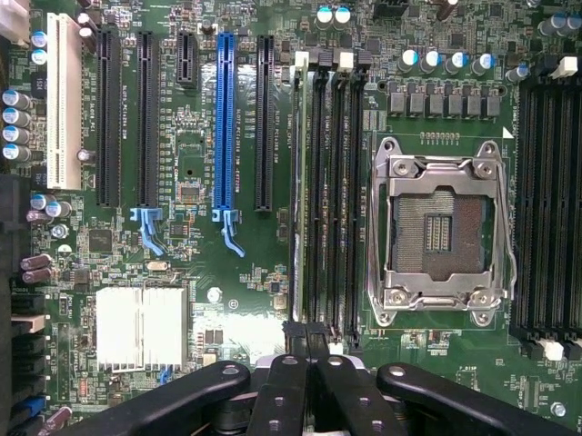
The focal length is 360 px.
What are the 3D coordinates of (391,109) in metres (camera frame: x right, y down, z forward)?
(0.054, -0.060, 0.190)

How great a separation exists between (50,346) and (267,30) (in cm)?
20.7

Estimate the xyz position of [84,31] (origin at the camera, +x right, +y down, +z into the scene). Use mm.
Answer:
(-103, -95, 176)

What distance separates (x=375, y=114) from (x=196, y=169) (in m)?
0.101

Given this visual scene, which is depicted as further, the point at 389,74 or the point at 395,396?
the point at 389,74

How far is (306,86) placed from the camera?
178 millimetres

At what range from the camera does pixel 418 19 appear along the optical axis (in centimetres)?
19.3

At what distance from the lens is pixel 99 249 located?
7.53 inches

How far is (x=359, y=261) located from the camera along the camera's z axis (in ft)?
0.639

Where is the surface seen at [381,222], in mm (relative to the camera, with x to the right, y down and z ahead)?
(49, 0, 194)

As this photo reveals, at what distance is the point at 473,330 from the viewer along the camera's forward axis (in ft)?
0.654

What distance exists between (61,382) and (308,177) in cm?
17.5

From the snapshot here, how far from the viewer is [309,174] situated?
0.632 feet

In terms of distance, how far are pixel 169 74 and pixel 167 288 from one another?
11.4 cm

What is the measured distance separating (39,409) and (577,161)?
12.67 inches

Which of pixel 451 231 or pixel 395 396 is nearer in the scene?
pixel 395 396

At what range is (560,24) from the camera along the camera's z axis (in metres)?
0.191

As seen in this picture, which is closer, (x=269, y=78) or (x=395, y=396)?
(x=395, y=396)

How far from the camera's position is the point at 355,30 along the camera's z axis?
7.56 inches

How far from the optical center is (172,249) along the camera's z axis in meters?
0.192

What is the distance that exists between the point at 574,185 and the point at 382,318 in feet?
0.426
